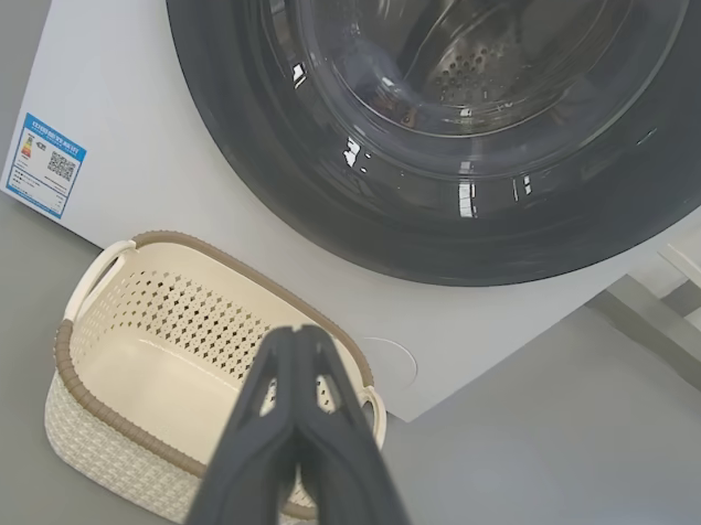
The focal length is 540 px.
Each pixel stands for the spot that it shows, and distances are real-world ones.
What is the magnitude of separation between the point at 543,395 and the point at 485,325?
0.51 m

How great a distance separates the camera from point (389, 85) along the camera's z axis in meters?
0.48

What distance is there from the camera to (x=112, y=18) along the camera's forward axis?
434 millimetres

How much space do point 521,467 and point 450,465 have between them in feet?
0.53

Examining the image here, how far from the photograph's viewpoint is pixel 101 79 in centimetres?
46.8

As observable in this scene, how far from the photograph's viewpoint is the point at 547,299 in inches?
22.72

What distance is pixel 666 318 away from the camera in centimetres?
162.0

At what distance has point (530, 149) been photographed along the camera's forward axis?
48.1cm

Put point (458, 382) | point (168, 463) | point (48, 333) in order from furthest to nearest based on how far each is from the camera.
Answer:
point (458, 382) > point (48, 333) > point (168, 463)

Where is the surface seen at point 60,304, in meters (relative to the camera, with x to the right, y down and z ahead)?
(-0.303, 0.045, 0.544)

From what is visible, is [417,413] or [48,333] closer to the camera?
[48,333]

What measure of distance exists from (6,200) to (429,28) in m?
0.49

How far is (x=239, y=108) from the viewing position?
441 mm

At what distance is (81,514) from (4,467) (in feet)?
0.24

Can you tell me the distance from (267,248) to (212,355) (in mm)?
142

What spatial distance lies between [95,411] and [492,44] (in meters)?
0.42

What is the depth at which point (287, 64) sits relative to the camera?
0.44m

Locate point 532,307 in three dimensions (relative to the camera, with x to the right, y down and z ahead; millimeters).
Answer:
(191, 48, 586)

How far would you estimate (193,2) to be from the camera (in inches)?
15.54

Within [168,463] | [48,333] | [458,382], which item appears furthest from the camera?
[458,382]

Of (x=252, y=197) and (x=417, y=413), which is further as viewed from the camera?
(x=417, y=413)

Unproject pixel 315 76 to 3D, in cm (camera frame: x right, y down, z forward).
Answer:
(-3.0, -15.8, 45.5)
